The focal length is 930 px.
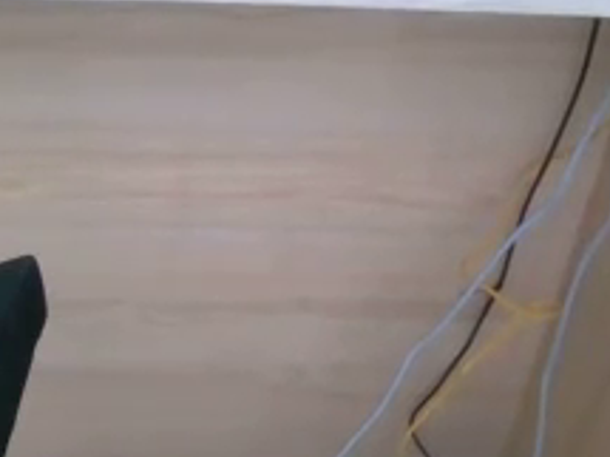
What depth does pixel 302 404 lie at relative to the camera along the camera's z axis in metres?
1.076

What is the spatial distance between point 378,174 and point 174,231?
7.91 inches

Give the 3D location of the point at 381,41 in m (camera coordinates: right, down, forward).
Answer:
(0.064, -0.148, 0.766)

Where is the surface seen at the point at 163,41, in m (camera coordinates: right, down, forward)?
(-0.110, -0.145, 0.756)

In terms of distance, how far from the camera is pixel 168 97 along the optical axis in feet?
2.597

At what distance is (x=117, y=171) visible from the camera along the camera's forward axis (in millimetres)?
837

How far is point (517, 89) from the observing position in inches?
31.65

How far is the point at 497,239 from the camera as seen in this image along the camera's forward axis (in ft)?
3.008

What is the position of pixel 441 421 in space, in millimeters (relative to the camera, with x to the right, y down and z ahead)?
(166, 236, 1093)

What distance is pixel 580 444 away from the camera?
901 millimetres

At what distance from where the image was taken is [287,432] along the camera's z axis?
1.108 meters

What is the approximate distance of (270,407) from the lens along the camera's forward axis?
107.6 cm

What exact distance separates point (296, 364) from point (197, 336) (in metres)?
0.119

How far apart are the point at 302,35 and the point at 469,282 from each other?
336 mm

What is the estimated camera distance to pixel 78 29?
2.445 ft
